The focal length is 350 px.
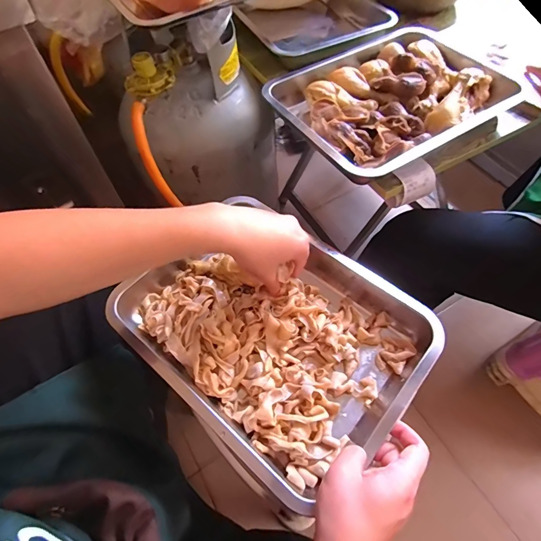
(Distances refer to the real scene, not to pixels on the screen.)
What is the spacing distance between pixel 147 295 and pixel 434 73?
1.813 feet

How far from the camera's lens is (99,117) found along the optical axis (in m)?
0.901

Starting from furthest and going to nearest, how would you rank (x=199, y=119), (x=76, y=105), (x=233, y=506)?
(x=76, y=105) > (x=233, y=506) > (x=199, y=119)

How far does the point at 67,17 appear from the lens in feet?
2.217

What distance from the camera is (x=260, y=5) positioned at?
31.32 inches

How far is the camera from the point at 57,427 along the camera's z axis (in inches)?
16.21

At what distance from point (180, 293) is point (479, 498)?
0.813 m

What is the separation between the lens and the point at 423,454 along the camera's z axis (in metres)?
0.316

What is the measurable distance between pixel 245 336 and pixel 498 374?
0.736 metres

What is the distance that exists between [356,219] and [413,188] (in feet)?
2.133

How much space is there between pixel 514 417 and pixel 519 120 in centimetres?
65.8

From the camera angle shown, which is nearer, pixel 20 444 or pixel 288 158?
pixel 20 444

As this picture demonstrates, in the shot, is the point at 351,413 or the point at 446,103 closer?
the point at 351,413

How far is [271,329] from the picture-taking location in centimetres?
43.3

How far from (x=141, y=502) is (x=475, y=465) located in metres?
0.777

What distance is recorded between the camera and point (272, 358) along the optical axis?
0.413 meters

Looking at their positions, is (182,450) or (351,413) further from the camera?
(182,450)

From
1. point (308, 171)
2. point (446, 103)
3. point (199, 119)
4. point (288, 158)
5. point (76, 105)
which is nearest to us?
point (446, 103)

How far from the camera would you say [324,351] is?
0.429 meters

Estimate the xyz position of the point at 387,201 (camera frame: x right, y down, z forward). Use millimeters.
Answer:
(170, -101, 507)

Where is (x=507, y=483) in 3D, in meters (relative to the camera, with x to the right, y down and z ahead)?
(0.523, 0.470, 0.768)

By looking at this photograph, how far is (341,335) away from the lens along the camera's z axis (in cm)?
43.4

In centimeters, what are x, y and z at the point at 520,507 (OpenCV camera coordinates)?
(53.2, 50.4, 74.0)
